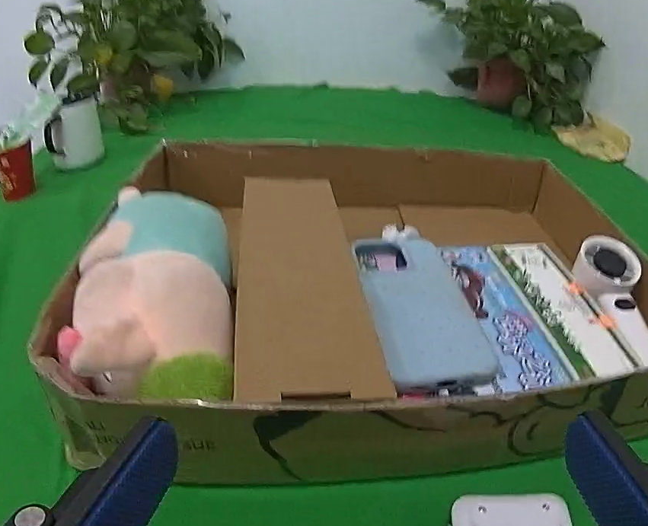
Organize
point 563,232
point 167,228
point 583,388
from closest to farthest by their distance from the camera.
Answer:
point 583,388, point 167,228, point 563,232

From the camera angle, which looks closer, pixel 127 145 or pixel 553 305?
pixel 553 305

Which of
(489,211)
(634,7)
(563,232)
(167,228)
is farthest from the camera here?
(634,7)

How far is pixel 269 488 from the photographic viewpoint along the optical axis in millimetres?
242

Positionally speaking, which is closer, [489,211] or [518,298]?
[518,298]

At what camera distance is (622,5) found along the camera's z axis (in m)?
0.769

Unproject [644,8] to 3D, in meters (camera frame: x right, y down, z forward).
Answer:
(0.649, -0.543, 0.699)

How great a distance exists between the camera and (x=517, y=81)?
100.5 cm

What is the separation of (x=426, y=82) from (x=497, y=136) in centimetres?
41.7

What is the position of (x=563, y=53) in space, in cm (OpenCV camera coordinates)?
(54.3, -49.4, 90.7)

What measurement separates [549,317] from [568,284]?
0.177 feet

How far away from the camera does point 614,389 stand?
223 millimetres

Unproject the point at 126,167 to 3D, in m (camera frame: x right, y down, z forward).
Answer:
(-0.313, -0.151, 0.683)

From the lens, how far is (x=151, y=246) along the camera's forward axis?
26.7 cm

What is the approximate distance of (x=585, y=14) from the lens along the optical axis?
0.916 metres

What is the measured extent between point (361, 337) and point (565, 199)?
0.341 m

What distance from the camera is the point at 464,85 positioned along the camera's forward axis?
120.3 cm

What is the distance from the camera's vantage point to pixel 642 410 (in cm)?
24.1

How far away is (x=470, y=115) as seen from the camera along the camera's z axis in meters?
1.036

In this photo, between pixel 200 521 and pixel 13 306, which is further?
pixel 13 306

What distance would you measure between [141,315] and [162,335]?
0.052ft

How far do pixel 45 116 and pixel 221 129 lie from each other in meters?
0.339

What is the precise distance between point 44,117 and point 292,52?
2.409 feet
